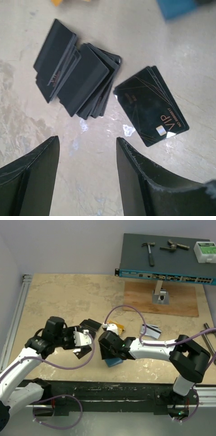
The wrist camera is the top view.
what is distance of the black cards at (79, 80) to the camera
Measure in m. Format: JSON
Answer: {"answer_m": 0.257}
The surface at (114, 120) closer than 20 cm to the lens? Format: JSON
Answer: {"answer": false}
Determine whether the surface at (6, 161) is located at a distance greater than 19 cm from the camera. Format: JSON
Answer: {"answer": true}
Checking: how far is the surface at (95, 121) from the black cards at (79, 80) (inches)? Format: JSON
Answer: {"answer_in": 2.4}
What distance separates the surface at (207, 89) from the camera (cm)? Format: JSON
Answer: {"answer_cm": 21.4}
